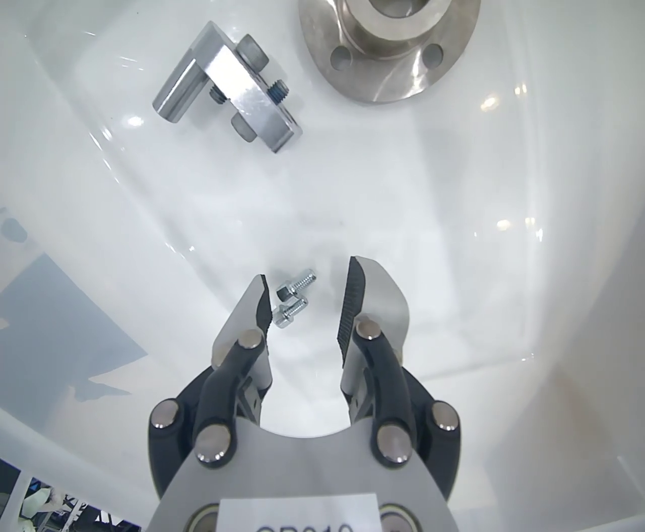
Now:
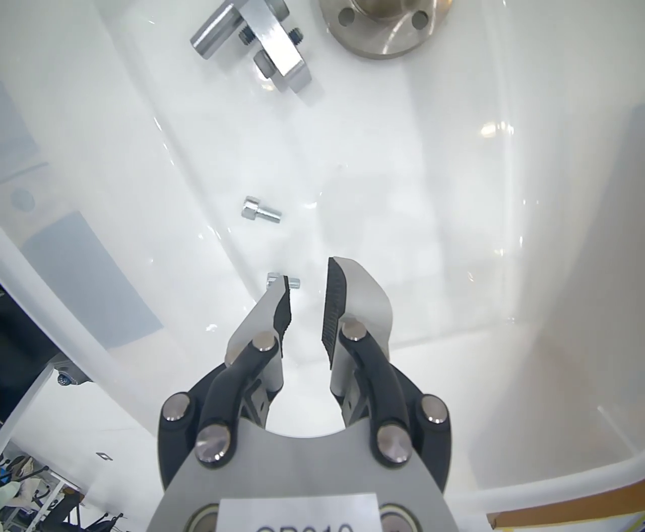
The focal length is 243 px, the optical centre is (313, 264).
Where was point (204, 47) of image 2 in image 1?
[170, 110]
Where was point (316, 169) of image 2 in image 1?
[314, 224]
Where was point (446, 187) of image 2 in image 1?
[461, 234]
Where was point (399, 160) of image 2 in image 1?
[408, 210]
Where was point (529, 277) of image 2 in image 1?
[549, 315]
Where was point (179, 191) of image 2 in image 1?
[164, 253]
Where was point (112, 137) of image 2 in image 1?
[81, 202]
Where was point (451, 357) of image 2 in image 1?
[466, 390]
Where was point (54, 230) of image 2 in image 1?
[39, 295]
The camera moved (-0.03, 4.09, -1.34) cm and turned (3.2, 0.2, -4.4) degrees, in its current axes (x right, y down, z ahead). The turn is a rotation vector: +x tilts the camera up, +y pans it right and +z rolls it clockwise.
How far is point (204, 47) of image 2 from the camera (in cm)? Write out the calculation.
Same point in image 1: (170, 110)
Lens distortion: too large to triangulate
Depth ≈ 9.8 cm
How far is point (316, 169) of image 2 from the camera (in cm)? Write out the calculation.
Same point in image 1: (314, 224)
Lens distortion: small
With the camera's turn undone = (314, 224) rotated by (-3.2, -0.2, 4.4) degrees = (316, 238)
Shift in y = 238 - 169 = 69 px
Pixels from centre = 238 - 264 = -26 px
Depth = (focal length * move down - pixels from centre * move ahead) / shift = (243 * 4.09 - (-26) * (-1.34)) / 69 = (993.87 - 34.84) / 69 = 959.03 / 69 = 13.9 cm
